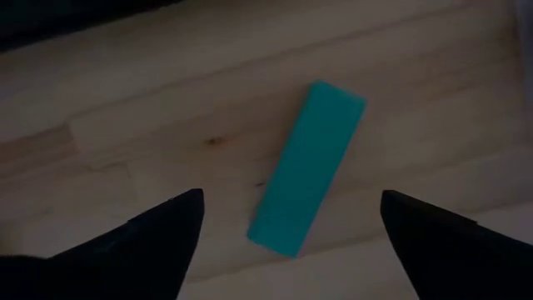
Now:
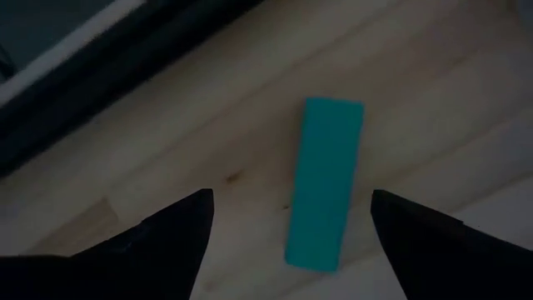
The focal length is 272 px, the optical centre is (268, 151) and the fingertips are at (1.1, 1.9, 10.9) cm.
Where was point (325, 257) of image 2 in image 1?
[288, 243]
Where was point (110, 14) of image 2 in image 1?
out of view
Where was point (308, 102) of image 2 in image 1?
[314, 84]
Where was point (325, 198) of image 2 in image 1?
[304, 185]
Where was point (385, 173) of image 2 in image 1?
[366, 174]
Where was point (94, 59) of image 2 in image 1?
out of view
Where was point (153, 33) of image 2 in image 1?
out of view
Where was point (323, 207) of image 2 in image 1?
[300, 194]
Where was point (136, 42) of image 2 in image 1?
out of view
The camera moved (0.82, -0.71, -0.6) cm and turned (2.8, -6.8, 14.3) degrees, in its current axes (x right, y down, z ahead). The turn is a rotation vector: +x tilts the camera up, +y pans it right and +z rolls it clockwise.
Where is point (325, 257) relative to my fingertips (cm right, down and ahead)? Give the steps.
Match in image 1: (288, 243)
Lens distortion: small
With the camera's turn undone = (288, 243) rotated by (-2.8, 6.8, -14.3) degrees = (346, 248)
Parallax in x = 346 − 325 = 21 px
Pixels from centre = 346 − 268 = 78 px
Depth = (focal length × move right − pixels from centre × move ahead) ÷ parallax = (272 × 0.82 − 78 × (-0.6)) ÷ 21 = (223.04 − (-46.8)) ÷ 21 = 269.84 ÷ 21 = 12.8 cm
Right of the camera = (x − centre x) × depth ÷ focal length = (325 − 268) × 12.8 ÷ 272 = 2.7 cm
Down from the camera = (y − centre y) × depth ÷ focal length = (257 − 151) × 12.8 ÷ 272 = 5.0 cm
Offset = (right, down, depth) − fingertips = (2.7, 5.0, 12.8) − (1.1, 1.9, 10.9) = (1.6, 3.1, 1.9) cm
Would the fingertips close on that exact spot? no
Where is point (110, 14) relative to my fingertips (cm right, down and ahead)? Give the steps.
Match in image 1: out of view, so can't triangulate
Estimated depth ≈ 12.5 cm
Right of the camera ≈ -7.4 cm
Down from the camera ≈ -6.4 cm
Offset = (right, down, depth) − fingertips = (-7.4, -6.4, 12.5) − (1.1, 1.9, 10.9) = (-8.5, -8.3, 1.6) cm
Would the fingertips close on that exact spot? no
